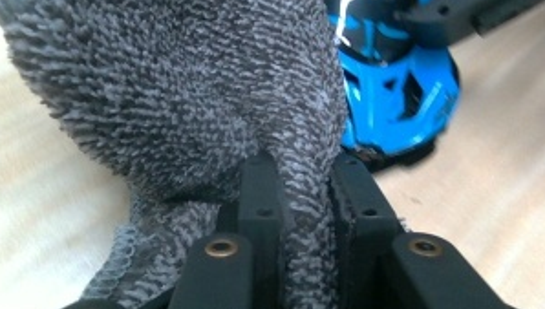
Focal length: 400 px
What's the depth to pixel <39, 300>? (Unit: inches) 4.1
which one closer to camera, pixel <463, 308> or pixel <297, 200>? pixel <463, 308>
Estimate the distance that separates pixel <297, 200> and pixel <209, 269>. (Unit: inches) 0.9
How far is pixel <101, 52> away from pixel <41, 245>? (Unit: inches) 2.7
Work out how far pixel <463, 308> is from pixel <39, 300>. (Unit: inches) 4.1
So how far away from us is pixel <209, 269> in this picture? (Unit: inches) 2.5
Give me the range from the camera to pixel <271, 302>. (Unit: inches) 2.8
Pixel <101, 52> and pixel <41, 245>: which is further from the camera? pixel <41, 245>
